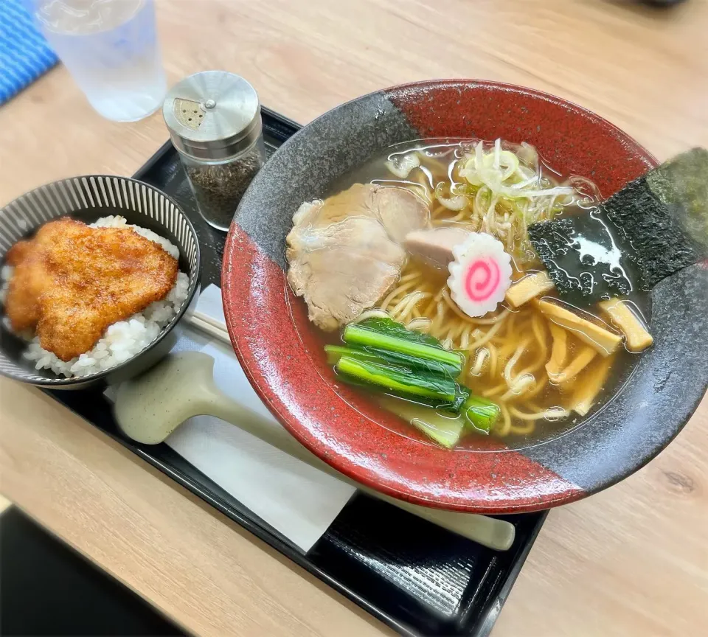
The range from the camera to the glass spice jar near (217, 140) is 35.2 cm.
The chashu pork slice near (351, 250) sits 37.1 cm from the camera.
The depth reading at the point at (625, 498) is 35.4 cm.
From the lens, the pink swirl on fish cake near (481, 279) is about 36.0 cm away.
